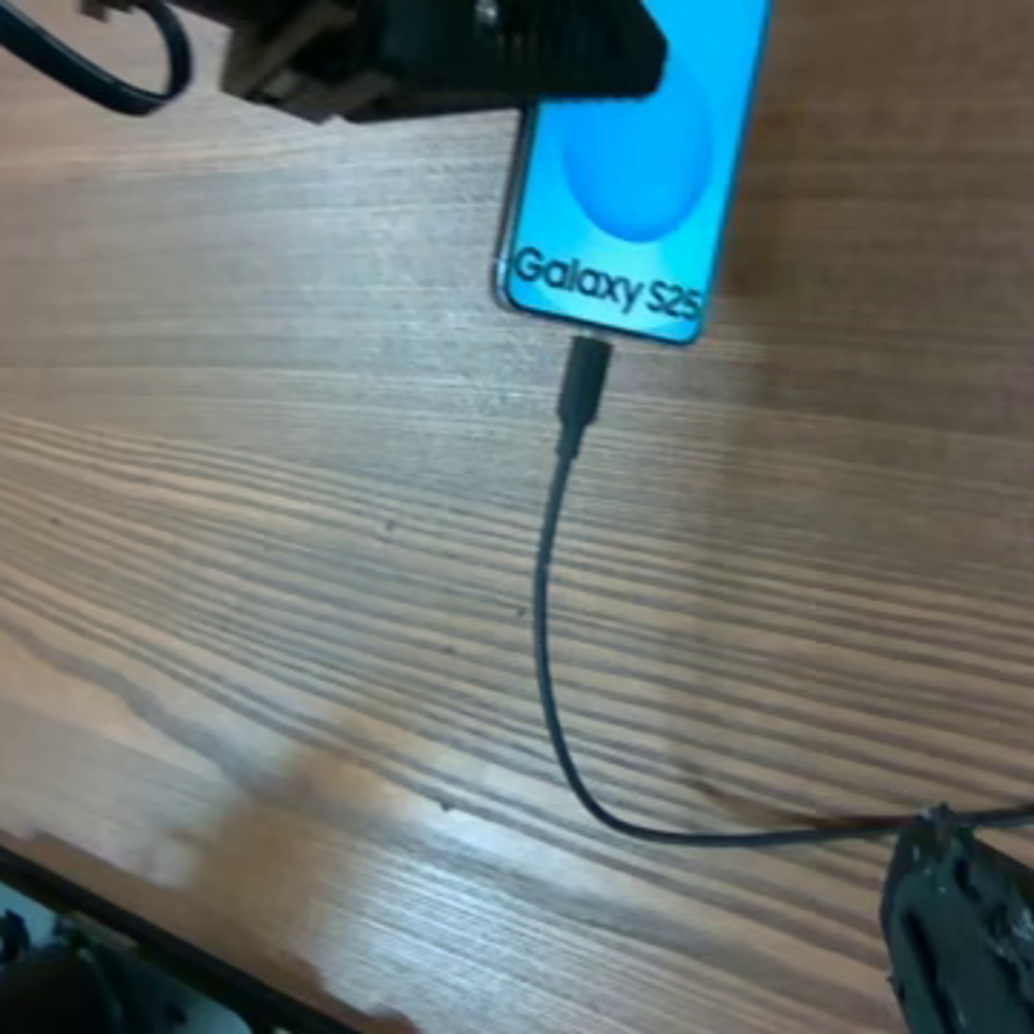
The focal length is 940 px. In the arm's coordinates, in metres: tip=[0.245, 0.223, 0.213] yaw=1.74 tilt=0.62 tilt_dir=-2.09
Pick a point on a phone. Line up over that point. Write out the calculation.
Phone: pixel (624, 170)
Going straight down, the gripper lands at: (792, 597)
Error right in the image: about -0.036 m
Error up in the image: about 0.119 m
Image right, in the arm's axes = (cos(yaw), sin(yaw)) = (cos(1.74), sin(1.74)) = (-0.168, 0.986)
Image up, in the arm's axes = (-sin(yaw), cos(yaw)) = (-0.986, -0.168)
Move = error right * image right + error up * image up = -0.036 * (-0.168, 0.986) + 0.119 * (-0.986, -0.168) = (-0.111, -0.055) m
New position = tip + move = (0.245, 0.223) + (-0.111, -0.055) = (0.134, 0.168) m
Length of the move = sqrt((-0.111)^2 + (-0.055)^2) = 0.124 m
Lined up before the move (within 0.02 m)? 0.124 >= 0.02, so no
